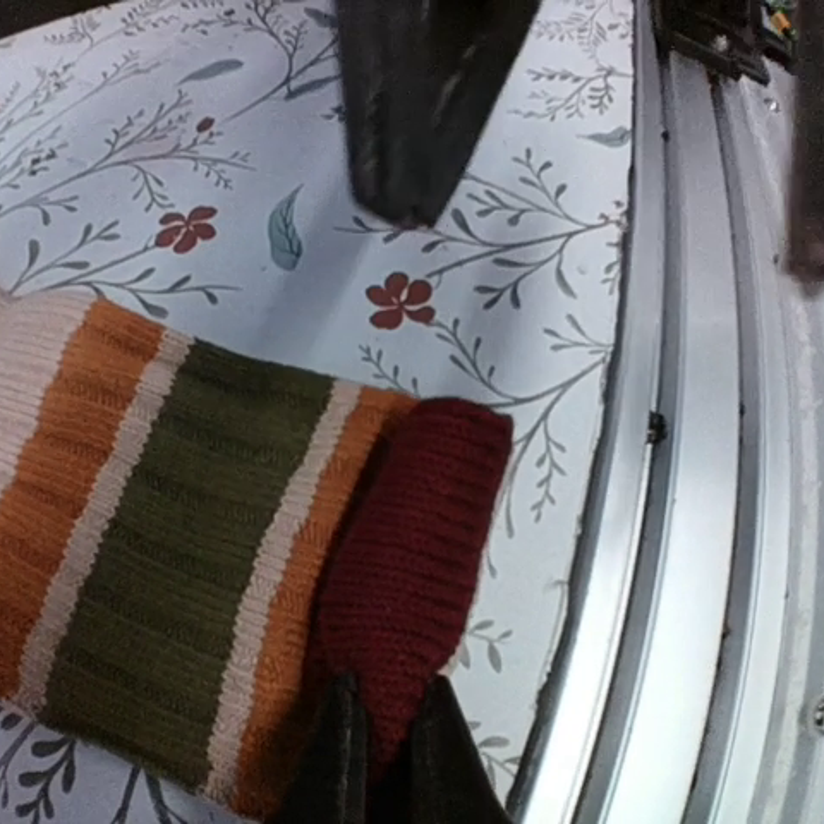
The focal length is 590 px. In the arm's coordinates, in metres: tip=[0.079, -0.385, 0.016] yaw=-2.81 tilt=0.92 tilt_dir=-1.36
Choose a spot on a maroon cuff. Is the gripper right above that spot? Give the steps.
Maroon cuff: pixel (411, 550)
Going straight down, the gripper lands at: (389, 700)
Gap right in the picture ≈ 0.001 m
Gap up in the picture ≈ 0.025 m
Picture right, in the arm's axes = (cos(yaw), sin(yaw)) = (cos(-2.81), sin(-2.81)) = (-0.946, -0.326)
Picture up, in the arm's axes = (-sin(yaw), cos(yaw)) = (0.326, -0.946)
Move = gap right * picture right + gap up * picture up = 0.001 * (-0.946, -0.326) + 0.025 * (0.326, -0.946) = (0.007, -0.024) m
Goal = tip + move = (0.079, -0.385) + (0.007, -0.024) = (0.086, -0.409) m
Length of the move = sqrt(0.007^2 + (-0.024)^2) = 0.025 m
Lined up (within 0.02 m)? 0.025 >= 0.02, so no
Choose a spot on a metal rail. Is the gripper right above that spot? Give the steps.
Metal rail: pixel (702, 430)
Going straight down, the gripper lands at: (389, 700)
Gap right in the picture ≈ 0.086 m
Gap up in the picture ≈ 0.062 m
Picture right, in the arm's axes = (cos(yaw), sin(yaw)) = (cos(-2.81), sin(-2.81)) = (-0.946, -0.326)
Picture up, in the arm's axes = (-sin(yaw), cos(yaw)) = (0.326, -0.946)
Move = gap right * picture right + gap up * picture up = 0.086 * (-0.946, -0.326) + 0.062 * (0.326, -0.946) = (-0.061, -0.087) m
Goal = tip + move = (0.079, -0.385) + (-0.061, -0.087) = (0.018, -0.472) m
Length of the move = sqrt((-0.061)^2 + (-0.087)^2) = 0.106 m
Lined up (within 0.02 m)? 0.106 >= 0.02, so no
